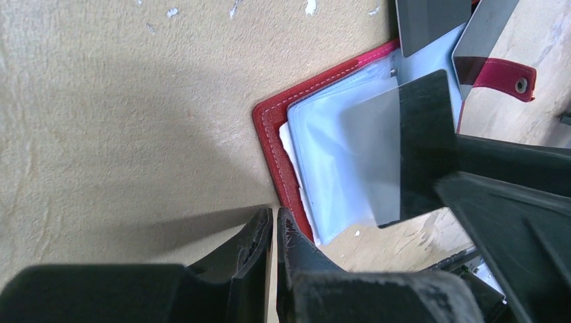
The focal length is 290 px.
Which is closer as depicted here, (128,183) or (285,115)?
(128,183)

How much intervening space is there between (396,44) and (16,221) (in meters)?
0.171

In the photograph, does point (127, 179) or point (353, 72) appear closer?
point (127, 179)

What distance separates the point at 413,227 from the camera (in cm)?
28.1

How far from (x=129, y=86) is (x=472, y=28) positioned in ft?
0.605

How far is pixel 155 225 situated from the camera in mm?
121

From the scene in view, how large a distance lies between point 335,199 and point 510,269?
8.6cm

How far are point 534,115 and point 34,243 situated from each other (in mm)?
445

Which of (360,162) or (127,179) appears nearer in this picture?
(127,179)

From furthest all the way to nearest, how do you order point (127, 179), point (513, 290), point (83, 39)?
point (513, 290)
point (127, 179)
point (83, 39)

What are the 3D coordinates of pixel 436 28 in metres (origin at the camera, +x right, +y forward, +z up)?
(0.079, 0.150, 0.069)

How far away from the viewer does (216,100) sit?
11.1 cm

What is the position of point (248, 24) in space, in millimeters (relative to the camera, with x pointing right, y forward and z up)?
(-13, 105, 49)

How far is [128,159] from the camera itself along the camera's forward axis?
0.338 feet

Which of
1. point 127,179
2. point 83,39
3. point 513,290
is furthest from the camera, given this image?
point 513,290

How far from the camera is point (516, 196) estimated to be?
0.116 meters

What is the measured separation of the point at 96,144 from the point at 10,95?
2.4 cm

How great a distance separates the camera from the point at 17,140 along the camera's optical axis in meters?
0.084

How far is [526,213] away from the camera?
0.117 metres

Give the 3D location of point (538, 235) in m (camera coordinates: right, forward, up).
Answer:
(0.105, 0.117, -0.030)

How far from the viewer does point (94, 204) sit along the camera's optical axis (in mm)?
104

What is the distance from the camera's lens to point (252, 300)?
0.246 ft
